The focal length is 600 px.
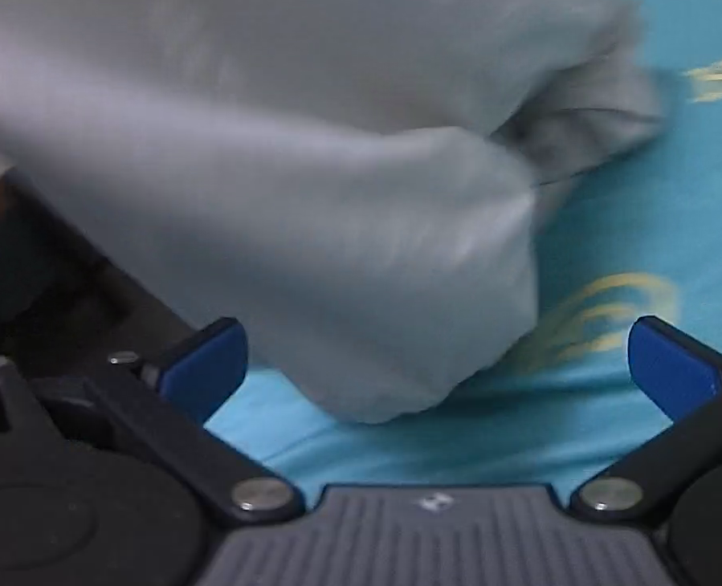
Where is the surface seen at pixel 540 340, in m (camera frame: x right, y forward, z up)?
(0.084, 0.274, -0.024)

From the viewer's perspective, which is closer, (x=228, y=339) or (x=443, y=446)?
(x=228, y=339)

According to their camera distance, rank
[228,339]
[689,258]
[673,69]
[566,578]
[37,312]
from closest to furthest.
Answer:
[566,578] → [228,339] → [689,258] → [673,69] → [37,312]

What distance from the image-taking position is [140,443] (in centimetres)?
7.5

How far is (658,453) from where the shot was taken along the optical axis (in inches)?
2.56

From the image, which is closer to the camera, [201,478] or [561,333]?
[201,478]

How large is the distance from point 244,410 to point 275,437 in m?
0.035

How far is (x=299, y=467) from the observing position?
0.301 m

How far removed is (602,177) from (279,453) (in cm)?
24.3

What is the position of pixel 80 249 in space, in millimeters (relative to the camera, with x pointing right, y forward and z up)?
(-740, 1452, 86)

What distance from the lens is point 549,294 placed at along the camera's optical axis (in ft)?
0.957

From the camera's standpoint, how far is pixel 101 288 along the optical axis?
1.511m

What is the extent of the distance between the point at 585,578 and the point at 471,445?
0.219 metres

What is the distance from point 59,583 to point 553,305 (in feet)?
0.883

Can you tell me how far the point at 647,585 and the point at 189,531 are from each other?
4.3cm

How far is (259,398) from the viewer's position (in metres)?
0.350

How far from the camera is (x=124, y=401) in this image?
82mm

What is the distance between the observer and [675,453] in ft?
0.212

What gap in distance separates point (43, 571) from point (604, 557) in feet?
0.172

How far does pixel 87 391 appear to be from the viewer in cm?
8.7

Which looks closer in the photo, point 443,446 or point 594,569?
point 594,569

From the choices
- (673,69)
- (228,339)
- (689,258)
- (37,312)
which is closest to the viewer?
(228,339)

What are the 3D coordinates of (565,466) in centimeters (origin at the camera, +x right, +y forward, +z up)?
(8.1, 22.9, -7.4)
